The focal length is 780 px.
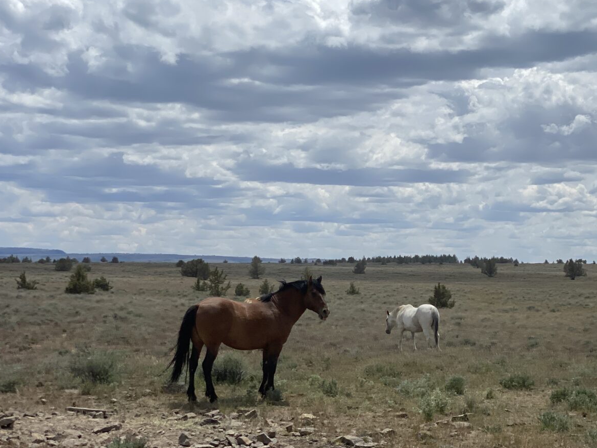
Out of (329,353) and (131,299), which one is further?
(131,299)

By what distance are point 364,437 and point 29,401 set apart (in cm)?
600

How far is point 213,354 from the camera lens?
45.9 ft

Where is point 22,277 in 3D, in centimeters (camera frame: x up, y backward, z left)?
(-295, -4415, 1533)

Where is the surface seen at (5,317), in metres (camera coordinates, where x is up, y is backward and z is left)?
(-3.22, -27.63, 10.14)

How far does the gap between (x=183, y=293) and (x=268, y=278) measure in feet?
97.1

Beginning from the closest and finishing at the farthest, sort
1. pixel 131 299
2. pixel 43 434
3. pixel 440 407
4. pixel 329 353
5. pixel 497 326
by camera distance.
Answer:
pixel 43 434 → pixel 440 407 → pixel 329 353 → pixel 497 326 → pixel 131 299

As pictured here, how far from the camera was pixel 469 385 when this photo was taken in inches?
651

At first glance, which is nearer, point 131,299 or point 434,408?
point 434,408

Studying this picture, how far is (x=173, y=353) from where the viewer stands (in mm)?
20784

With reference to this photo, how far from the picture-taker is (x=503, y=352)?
23070 millimetres

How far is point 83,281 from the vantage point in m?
43.8

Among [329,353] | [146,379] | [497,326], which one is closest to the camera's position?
[146,379]

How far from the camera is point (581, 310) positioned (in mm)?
41533

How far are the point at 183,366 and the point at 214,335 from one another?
5.71ft

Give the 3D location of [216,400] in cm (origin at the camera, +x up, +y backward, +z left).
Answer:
(-310, -1396, 144)

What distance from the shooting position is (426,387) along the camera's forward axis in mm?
15501

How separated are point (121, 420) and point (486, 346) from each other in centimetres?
1509

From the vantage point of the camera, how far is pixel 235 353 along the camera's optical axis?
19.7m

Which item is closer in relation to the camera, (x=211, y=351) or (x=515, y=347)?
(x=211, y=351)

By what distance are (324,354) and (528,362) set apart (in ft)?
17.8

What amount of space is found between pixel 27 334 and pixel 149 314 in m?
7.57

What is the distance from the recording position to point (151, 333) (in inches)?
1015
